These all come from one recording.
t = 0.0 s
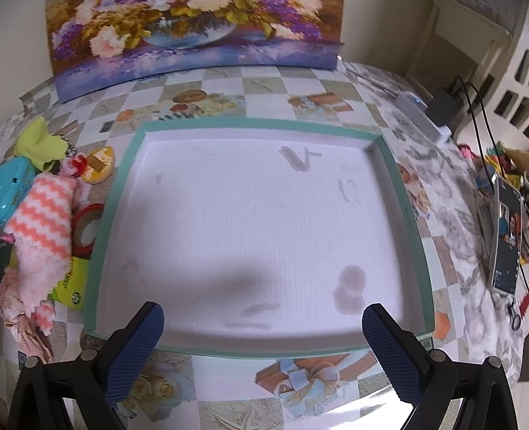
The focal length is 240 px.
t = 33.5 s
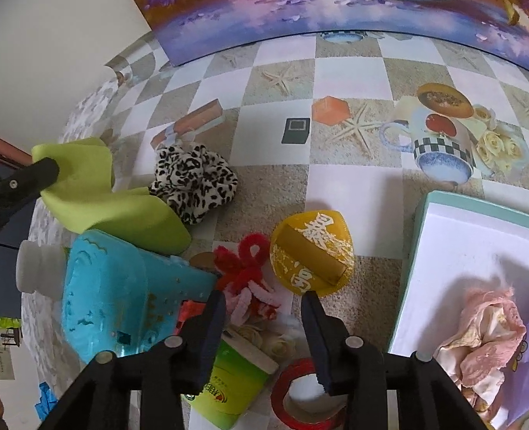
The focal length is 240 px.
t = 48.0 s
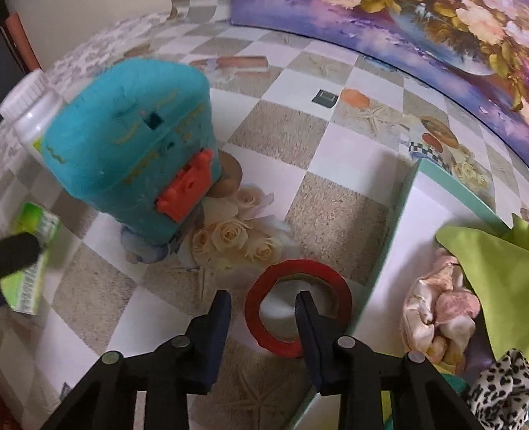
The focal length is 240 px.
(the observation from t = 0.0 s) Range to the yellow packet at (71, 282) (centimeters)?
15.5 cm
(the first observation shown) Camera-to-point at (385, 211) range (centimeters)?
24.0 cm
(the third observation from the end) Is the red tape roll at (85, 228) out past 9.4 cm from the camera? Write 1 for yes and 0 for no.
1
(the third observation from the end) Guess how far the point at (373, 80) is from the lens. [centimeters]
40.9 cm
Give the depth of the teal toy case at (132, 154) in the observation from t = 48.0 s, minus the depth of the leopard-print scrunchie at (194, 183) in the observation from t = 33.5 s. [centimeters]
-8.6 cm
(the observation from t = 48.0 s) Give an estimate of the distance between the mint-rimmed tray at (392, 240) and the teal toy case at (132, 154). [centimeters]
12.9 cm
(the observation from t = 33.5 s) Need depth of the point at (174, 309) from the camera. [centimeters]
11.4 cm
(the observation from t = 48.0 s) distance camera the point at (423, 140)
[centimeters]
19.1 cm
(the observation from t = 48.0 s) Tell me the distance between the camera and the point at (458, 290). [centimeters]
11.0 cm
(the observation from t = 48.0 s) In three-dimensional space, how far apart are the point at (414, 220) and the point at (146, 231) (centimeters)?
17.8 cm
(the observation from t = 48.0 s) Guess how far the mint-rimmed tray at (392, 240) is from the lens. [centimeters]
11.5 cm
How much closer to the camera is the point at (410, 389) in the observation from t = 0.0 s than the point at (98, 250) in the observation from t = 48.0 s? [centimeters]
9.1 cm
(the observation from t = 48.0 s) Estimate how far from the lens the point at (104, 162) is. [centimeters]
7.2 cm
